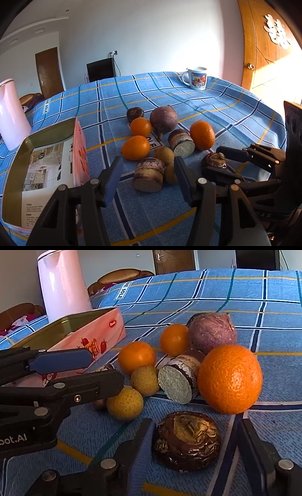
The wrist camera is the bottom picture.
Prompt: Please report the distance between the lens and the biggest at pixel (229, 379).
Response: About 0.115 m from the camera.

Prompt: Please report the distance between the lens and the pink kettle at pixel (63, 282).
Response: About 0.477 m from the camera.

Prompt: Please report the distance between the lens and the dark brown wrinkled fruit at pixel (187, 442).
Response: About 0.101 m from the camera.

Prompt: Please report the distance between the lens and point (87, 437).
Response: About 0.145 m from the camera.

